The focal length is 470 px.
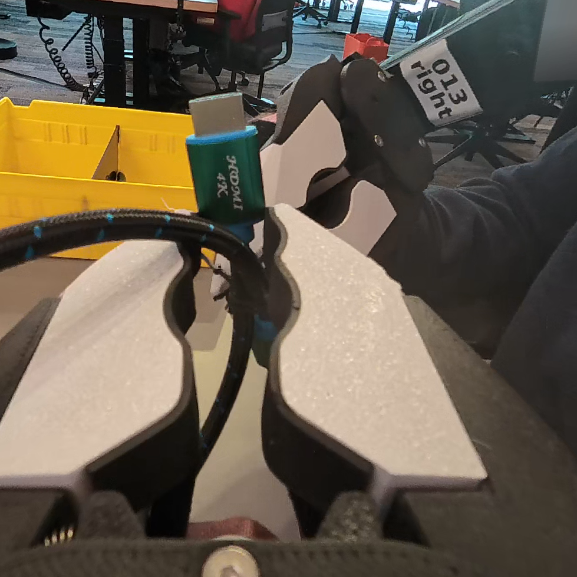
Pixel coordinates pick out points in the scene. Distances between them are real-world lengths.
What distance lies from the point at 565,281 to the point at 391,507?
1.068 feet

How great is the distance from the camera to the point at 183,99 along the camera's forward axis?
274.0 cm

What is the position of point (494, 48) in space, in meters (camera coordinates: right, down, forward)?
(0.084, -0.103, 0.204)

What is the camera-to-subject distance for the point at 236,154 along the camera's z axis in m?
0.120

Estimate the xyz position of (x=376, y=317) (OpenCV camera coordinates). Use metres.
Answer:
(0.015, 0.004, 0.091)

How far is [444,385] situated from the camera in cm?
8.0

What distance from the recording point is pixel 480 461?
70mm

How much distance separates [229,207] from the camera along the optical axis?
127 millimetres

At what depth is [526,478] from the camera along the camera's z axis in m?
0.068

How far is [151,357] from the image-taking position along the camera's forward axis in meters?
0.079

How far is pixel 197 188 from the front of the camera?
0.125 metres

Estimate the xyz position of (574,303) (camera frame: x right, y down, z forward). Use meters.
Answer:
(0.178, 0.006, 0.330)

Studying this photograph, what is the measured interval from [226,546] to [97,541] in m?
0.014

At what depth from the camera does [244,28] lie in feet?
7.688
